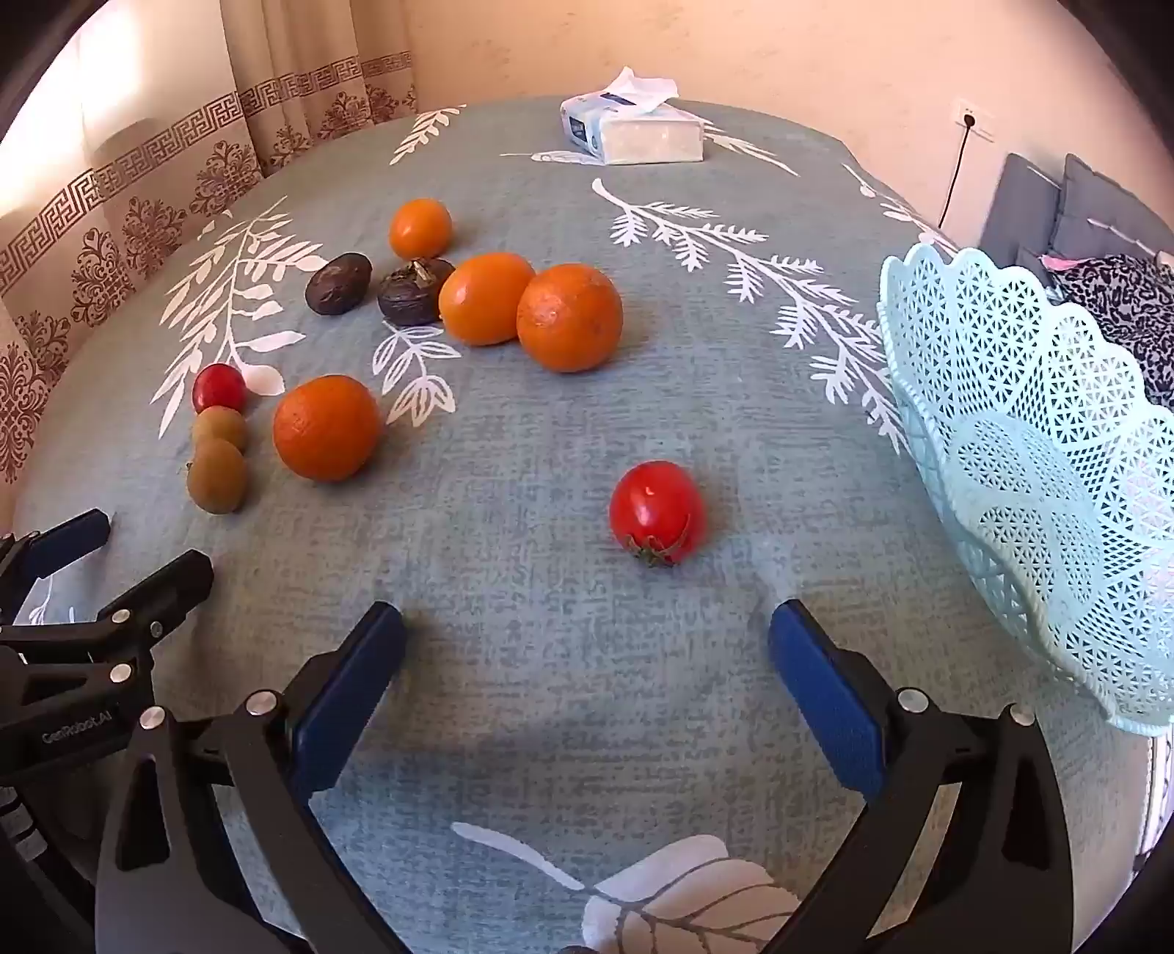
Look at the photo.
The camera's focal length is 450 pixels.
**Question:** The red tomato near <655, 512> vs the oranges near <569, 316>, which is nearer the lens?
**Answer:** red tomato

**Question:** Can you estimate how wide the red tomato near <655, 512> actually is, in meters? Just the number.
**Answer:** 0.026

